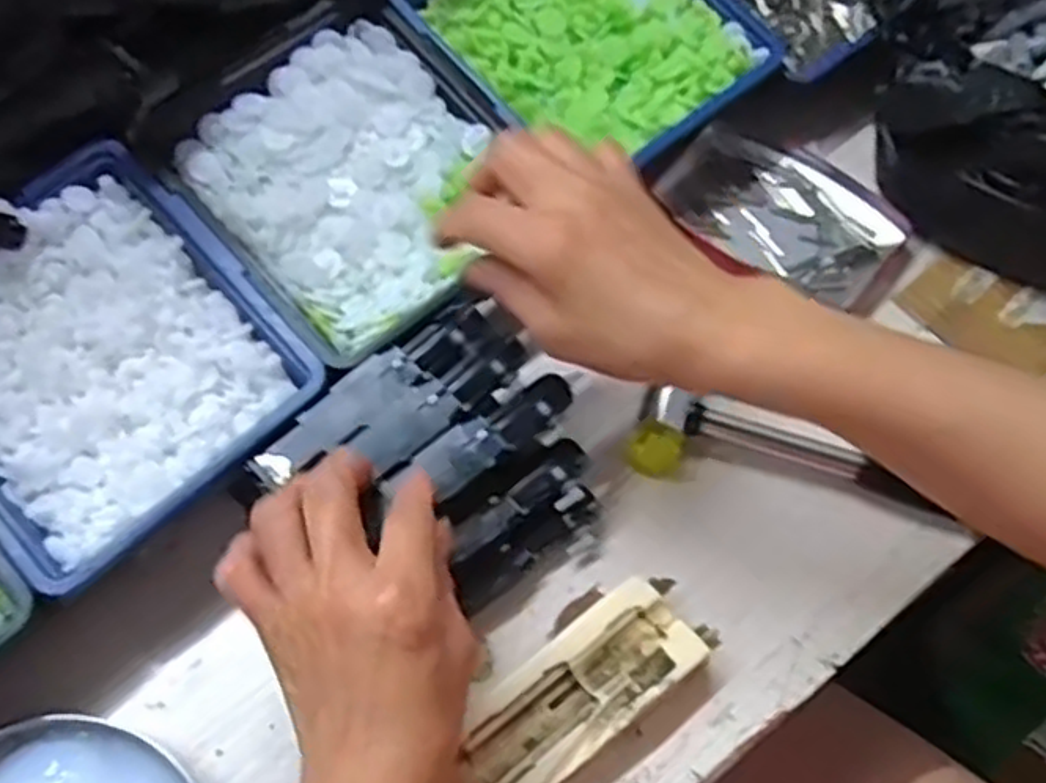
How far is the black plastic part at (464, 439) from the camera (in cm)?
38.8
